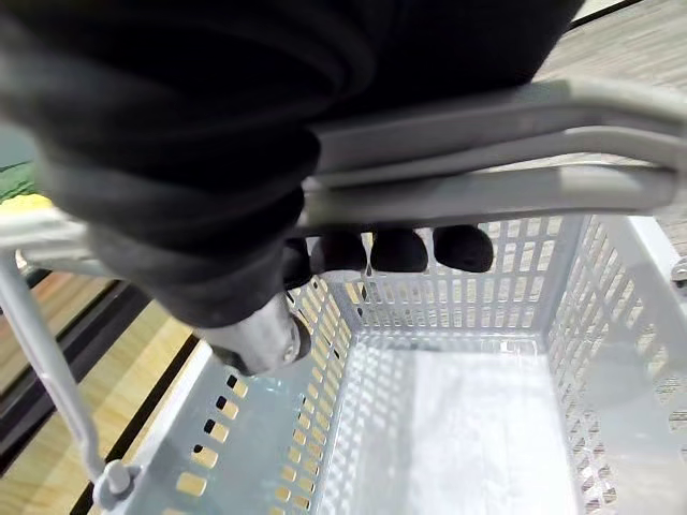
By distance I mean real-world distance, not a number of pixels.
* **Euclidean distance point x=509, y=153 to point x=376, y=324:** 14 inches.
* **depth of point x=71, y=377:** 5 inches.
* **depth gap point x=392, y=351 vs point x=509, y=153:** 13 inches.
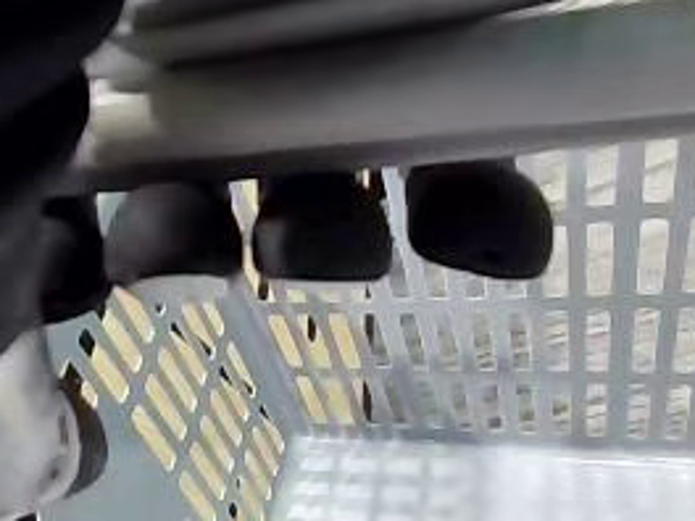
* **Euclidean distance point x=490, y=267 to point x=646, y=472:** 11 inches.
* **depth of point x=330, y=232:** 4 inches.
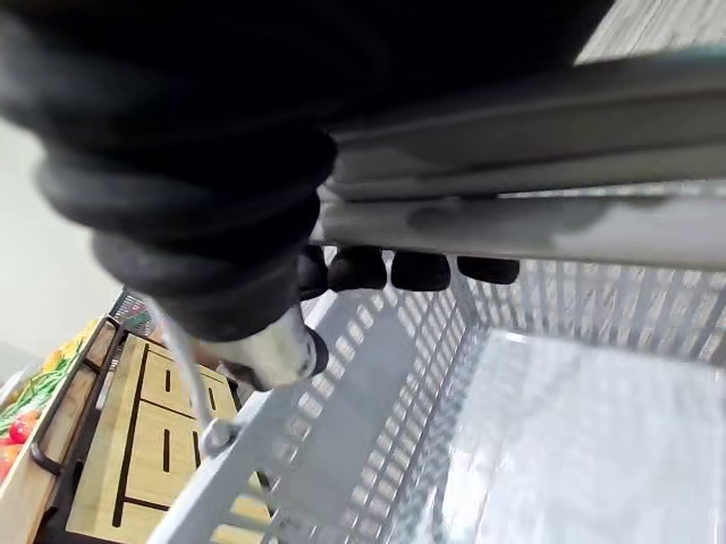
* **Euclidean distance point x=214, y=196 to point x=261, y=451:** 6 inches.
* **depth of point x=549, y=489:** 10 inches.
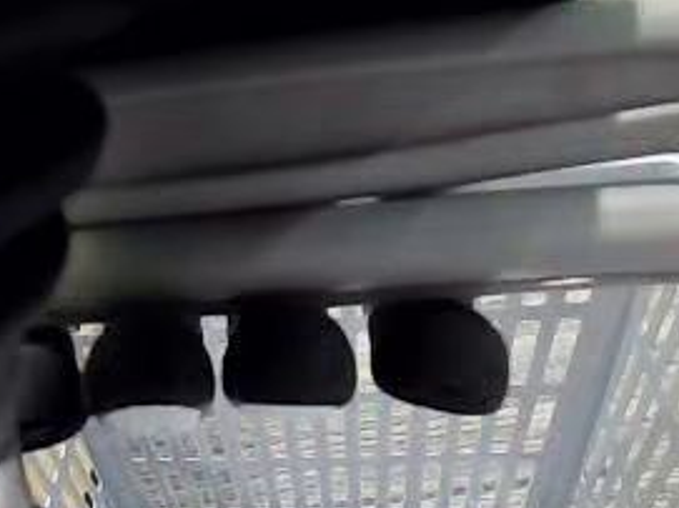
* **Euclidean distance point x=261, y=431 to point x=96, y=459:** 3 inches.
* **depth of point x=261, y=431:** 14 inches.
